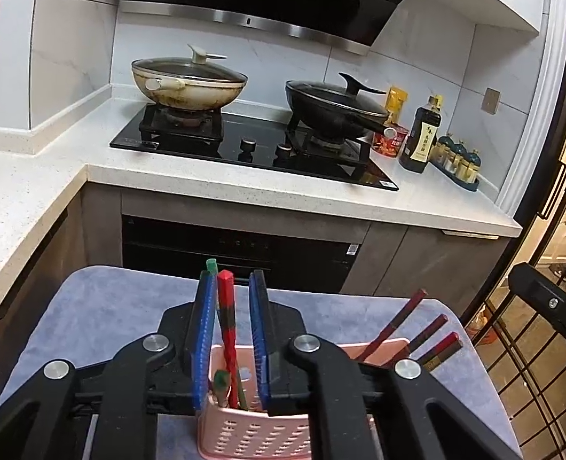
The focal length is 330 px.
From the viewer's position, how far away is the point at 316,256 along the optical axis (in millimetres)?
837

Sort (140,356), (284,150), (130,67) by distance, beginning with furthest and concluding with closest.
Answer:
(130,67) → (284,150) → (140,356)

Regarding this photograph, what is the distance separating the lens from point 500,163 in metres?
1.045

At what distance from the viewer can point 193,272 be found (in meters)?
0.807

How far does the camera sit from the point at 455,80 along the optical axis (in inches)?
48.24

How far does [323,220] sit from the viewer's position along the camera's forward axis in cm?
77.1

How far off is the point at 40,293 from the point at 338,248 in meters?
0.677

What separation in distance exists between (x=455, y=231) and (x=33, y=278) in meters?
1.008

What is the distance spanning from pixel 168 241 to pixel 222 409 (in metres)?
0.591

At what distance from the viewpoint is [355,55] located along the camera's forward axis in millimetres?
1109

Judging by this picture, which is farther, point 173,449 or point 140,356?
point 173,449

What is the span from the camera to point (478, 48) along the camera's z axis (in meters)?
1.099

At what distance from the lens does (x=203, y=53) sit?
0.712 meters

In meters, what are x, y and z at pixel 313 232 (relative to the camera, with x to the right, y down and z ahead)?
(0.074, 0.006, 0.788)

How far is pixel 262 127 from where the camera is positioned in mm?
1049

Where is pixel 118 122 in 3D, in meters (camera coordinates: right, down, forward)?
(-0.463, -0.301, 0.812)

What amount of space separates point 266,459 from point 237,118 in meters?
1.011

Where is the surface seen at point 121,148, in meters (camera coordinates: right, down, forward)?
(-0.372, -0.186, 0.678)

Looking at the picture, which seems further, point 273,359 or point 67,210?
point 67,210

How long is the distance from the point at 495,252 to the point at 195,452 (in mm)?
1121

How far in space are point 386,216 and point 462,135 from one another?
80.8 centimetres

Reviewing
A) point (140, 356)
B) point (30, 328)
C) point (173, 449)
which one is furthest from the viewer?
point (30, 328)
